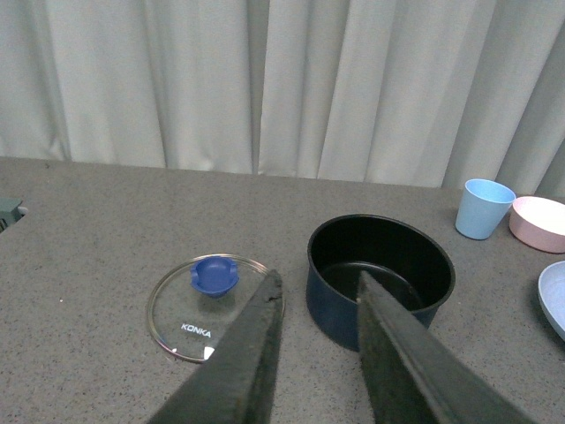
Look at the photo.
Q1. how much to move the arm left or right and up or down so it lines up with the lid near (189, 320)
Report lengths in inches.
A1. 4.7 inches to the left, then 9.7 inches down

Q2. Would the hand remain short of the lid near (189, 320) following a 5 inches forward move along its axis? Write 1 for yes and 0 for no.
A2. 1

